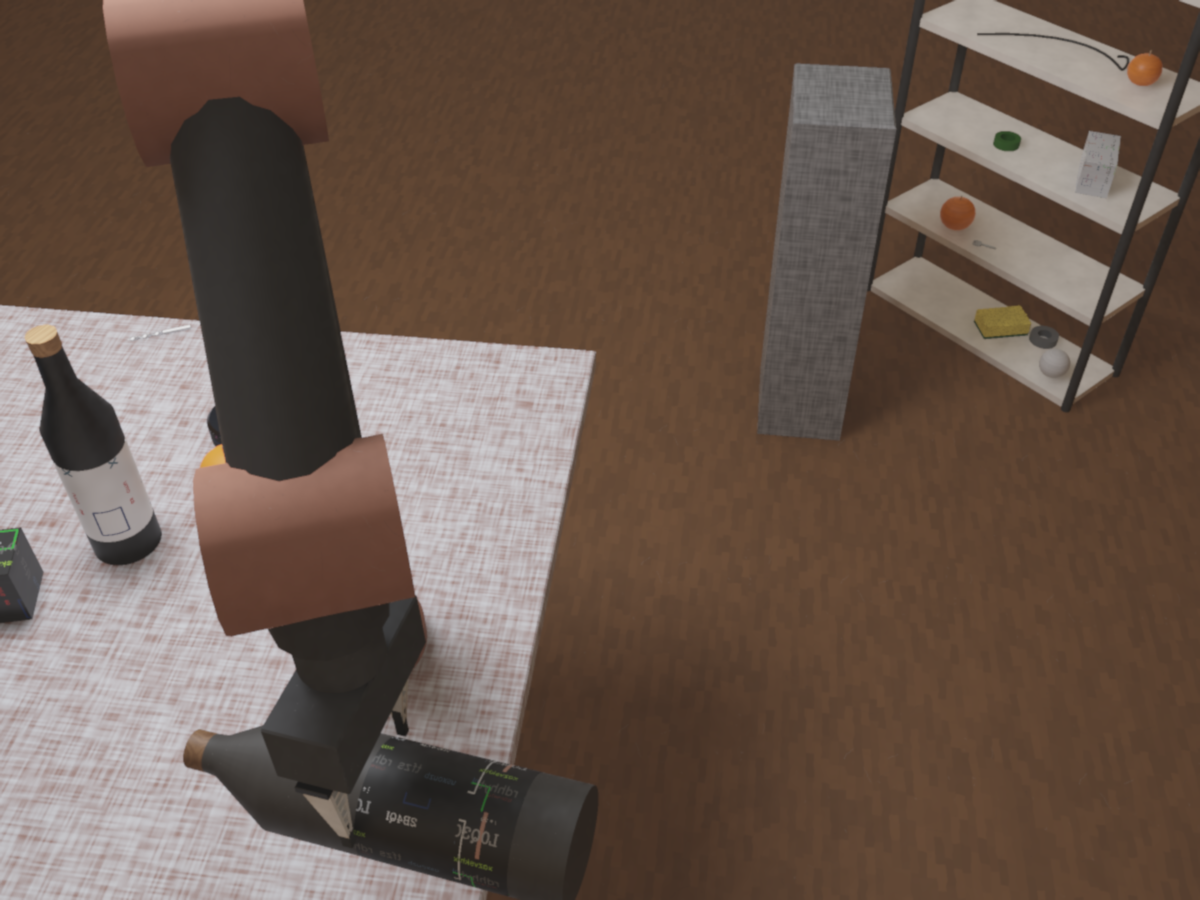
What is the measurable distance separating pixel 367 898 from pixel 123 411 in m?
0.77

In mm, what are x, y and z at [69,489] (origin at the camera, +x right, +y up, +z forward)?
(-563, -42, 1265)

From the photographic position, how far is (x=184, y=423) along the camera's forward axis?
4.962ft

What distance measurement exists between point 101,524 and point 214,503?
28.87 inches

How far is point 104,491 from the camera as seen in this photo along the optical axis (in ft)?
4.15

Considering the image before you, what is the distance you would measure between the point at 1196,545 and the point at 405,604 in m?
2.04

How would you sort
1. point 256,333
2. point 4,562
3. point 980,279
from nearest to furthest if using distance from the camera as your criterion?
point 256,333
point 4,562
point 980,279

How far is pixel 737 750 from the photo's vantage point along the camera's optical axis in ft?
6.69

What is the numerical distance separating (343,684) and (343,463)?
15.9cm

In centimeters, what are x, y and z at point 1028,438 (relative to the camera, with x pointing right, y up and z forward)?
(93.1, 2.5, 259.1)

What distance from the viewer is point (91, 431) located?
3.995 feet

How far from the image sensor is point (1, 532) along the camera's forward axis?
1.28 metres

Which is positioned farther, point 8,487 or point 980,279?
point 980,279

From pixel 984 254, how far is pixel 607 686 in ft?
4.33

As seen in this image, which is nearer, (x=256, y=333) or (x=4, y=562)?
(x=256, y=333)

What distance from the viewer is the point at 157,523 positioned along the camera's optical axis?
1362mm

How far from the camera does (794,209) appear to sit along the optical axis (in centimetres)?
220.5

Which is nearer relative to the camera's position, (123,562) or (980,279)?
(123,562)

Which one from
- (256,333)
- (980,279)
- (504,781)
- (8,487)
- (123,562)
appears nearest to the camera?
(256,333)

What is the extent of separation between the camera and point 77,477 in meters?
1.25

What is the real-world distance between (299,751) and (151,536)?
696 millimetres

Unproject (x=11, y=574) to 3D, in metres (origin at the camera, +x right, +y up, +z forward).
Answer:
(-0.614, -0.130, 1.244)

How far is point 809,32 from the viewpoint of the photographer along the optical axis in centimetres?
403.5
